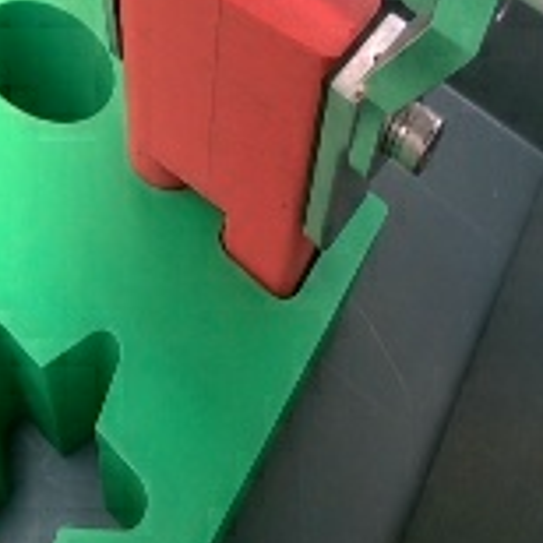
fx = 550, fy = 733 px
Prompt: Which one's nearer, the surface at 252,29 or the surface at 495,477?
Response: That would be the surface at 252,29.

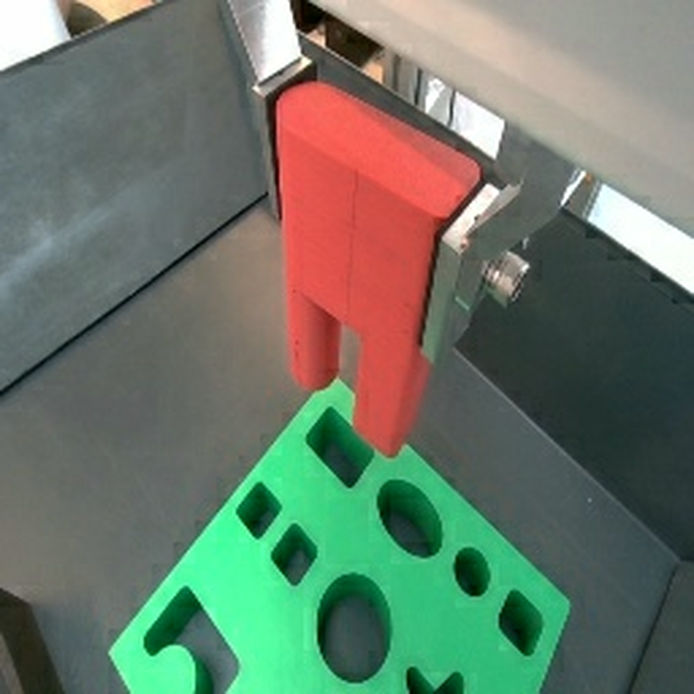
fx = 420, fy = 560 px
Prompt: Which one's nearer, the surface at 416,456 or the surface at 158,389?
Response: That would be the surface at 416,456.

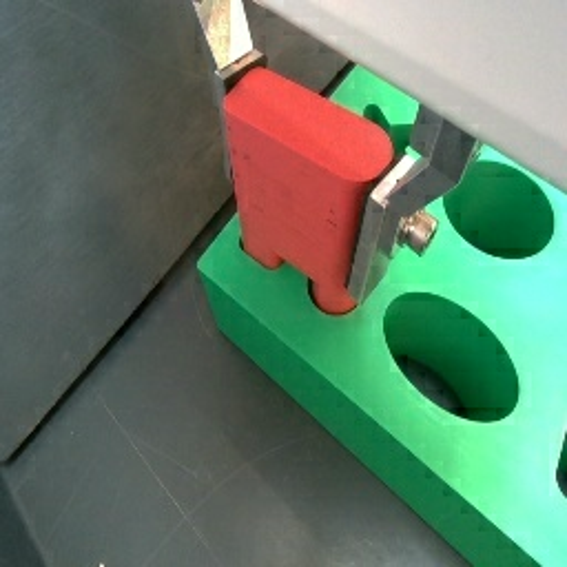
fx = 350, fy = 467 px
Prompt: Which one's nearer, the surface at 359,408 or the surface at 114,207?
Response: That would be the surface at 359,408.

